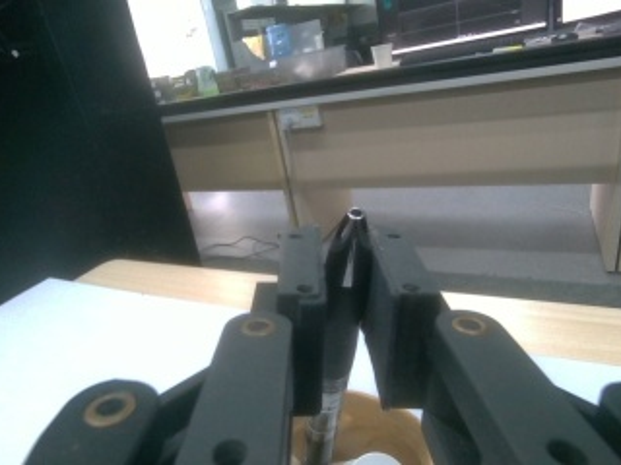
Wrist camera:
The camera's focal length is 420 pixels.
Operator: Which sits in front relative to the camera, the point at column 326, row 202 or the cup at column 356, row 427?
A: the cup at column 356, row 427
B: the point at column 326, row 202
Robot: A
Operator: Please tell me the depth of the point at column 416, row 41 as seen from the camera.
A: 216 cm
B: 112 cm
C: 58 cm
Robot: A
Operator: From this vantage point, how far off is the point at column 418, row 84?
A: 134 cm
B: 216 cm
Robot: A
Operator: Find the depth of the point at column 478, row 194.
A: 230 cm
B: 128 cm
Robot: A
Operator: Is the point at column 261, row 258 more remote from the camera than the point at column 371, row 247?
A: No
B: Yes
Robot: B
